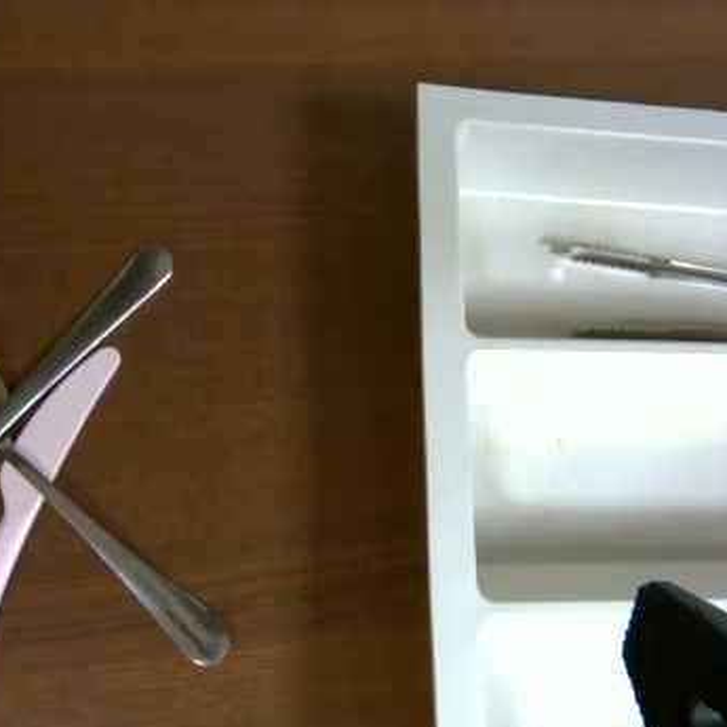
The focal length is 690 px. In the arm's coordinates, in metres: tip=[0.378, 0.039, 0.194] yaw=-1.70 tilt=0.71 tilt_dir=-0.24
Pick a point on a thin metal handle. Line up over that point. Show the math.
Thin metal handle: pixel (146, 272)
Going straight down, the gripper lands at: (261, 577)
Error right in the image ~ -0.057 m
Error up in the image ~ 0.135 m
Image right, in the arm's axes = (cos(yaw), sin(yaw)) = (cos(-1.70), sin(-1.70)) = (-0.129, -0.992)
Image up, in the arm's axes = (-sin(yaw), cos(yaw)) = (0.992, -0.129)
Move = error right * image right + error up * image up = -0.057 * (-0.129, -0.992) + 0.135 * (0.992, -0.129) = (0.141, 0.039) m
Goal = tip + move = (0.378, 0.039) + (0.141, 0.039) = (0.519, 0.078) m
Distance to move = sqrt(0.141**2 + 0.039**2) = 0.146 m
Lined up before moving (within 0.02 m)? 0.146 >= 0.02, so no
